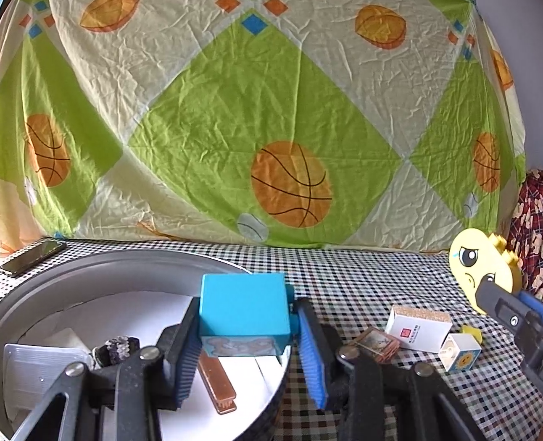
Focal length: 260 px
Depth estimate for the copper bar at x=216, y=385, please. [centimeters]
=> Around 15.3 cm.
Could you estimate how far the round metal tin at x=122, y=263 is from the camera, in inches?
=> The camera is 10.7 in from the round metal tin at x=122, y=263.
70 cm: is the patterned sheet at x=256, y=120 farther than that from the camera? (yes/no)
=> no
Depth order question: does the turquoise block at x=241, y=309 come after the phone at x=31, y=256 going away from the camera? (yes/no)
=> no
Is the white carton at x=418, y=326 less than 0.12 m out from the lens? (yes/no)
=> no
